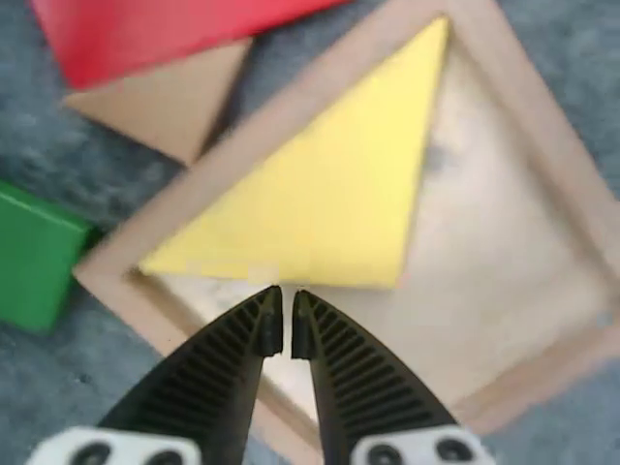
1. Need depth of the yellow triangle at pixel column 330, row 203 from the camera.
Estimated at 121mm.
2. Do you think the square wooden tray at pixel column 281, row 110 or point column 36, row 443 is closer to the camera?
The square wooden tray at pixel column 281, row 110 is nearer the lens.
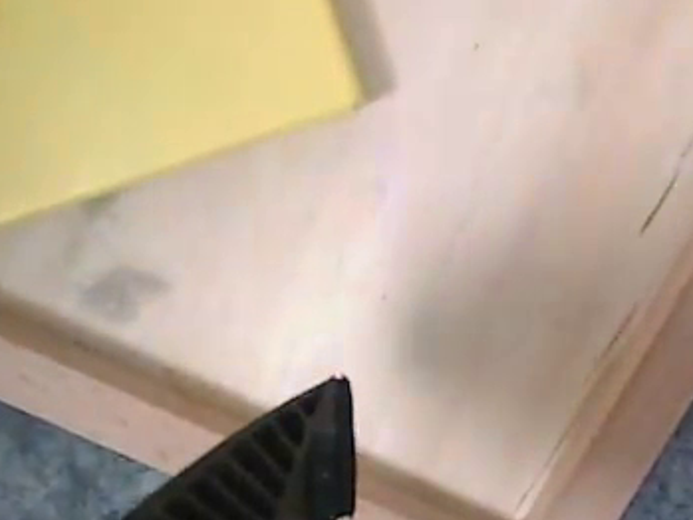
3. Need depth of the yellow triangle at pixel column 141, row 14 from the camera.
Estimated at 123mm.
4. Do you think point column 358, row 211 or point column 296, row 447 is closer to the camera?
Point column 296, row 447 is nearer the lens.
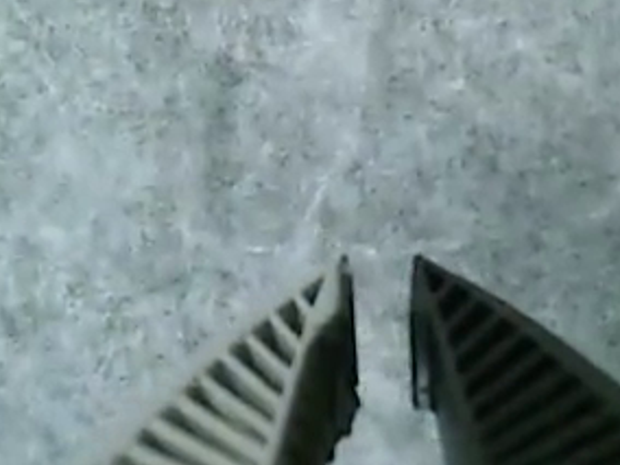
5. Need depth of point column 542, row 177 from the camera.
Estimated at 156mm.
